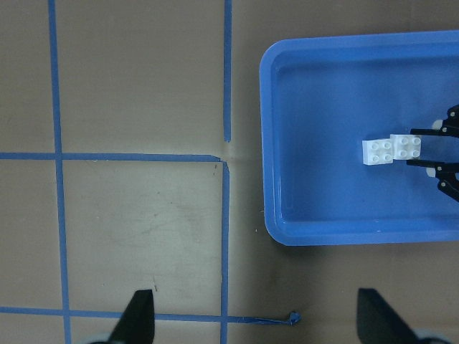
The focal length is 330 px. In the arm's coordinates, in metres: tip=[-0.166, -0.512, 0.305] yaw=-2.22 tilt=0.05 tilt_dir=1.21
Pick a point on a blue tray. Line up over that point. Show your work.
Blue tray: at (335, 92)
Going straight down, the gripper lands at: (251, 187)
Error right in the picture ≈ 0.113 m
Error up in the picture ≈ 0.129 m
Picture right, in the arm's axes = (cos(yaw), sin(yaw)) = (cos(-2.22), sin(-2.22)) = (-0.605, -0.797)
Picture up, in the arm's axes = (-sin(yaw), cos(yaw)) = (0.797, -0.605)
Move = error right × picture right + error up × picture up = 0.113 × (-0.605, -0.797) + 0.129 × (0.797, -0.605) = (0.034, -0.168) m
Target = tip + move = (-0.166, -0.512) + (0.034, -0.168) = (-0.132, -0.680) m
Distance to move = √(0.034² + (-0.168)²) = 0.171 m
Lined up before the move (within 0.02 m)? 0.171 ≥ 0.02, so no
